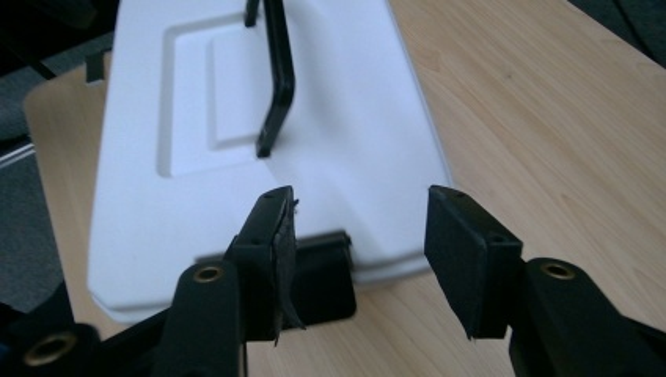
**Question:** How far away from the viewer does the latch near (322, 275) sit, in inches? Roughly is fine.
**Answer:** 7 in

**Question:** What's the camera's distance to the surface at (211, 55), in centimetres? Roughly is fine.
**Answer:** 25 cm

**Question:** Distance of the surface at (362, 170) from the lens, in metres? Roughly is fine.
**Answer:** 0.19 m

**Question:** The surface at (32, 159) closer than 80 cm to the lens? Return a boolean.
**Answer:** false

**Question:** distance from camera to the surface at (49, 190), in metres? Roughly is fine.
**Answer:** 0.35 m

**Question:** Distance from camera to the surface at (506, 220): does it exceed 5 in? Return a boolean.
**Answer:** true

